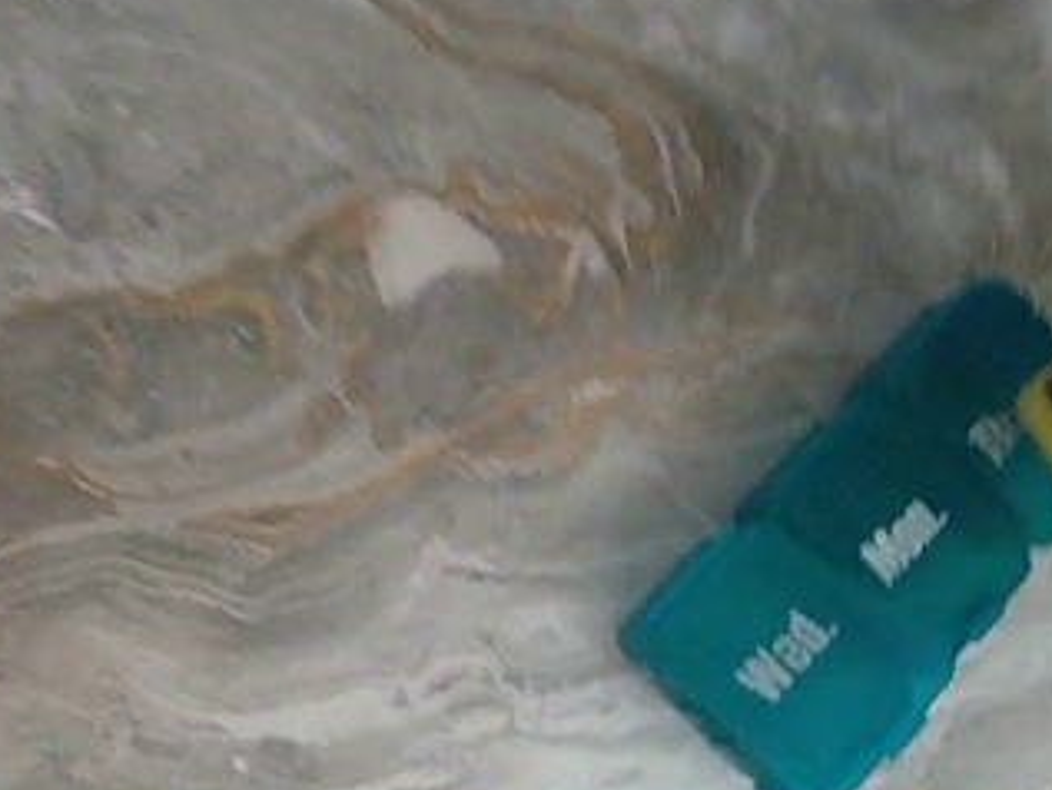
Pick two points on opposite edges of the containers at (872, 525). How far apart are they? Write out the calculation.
Physical size ~ 4.1 cm
Edge pixels: (793, 449), (985, 633)
Size in pixels = sqrt((985 - 793)**2 + (633 - 449)**2) = 266 px
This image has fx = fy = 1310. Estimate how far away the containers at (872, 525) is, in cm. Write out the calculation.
Distance = focal length * physical size / size in pixels = 1310 * 4.1 / 266 = 20.2 cm
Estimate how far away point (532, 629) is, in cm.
21.7
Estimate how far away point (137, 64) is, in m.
0.213
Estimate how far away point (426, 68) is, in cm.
22.0
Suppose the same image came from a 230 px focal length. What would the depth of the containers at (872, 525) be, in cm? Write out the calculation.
Distance = focal length * physical size / size in pixels = 230 * 4.1 / 266 = 3.5 cm
